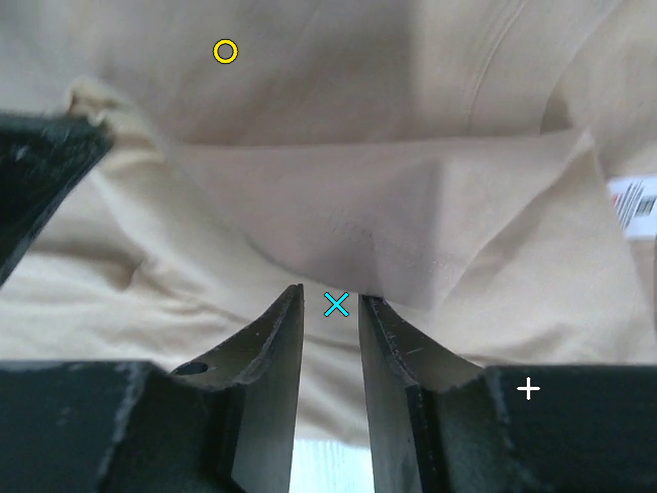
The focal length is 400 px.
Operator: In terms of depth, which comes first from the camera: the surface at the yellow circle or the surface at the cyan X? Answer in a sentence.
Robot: Between the surface at the yellow circle and the surface at the cyan X, the one that comes first in depth is the surface at the yellow circle.
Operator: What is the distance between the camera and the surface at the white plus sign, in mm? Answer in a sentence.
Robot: The z-distance from the camera to the surface at the white plus sign is 29 mm.
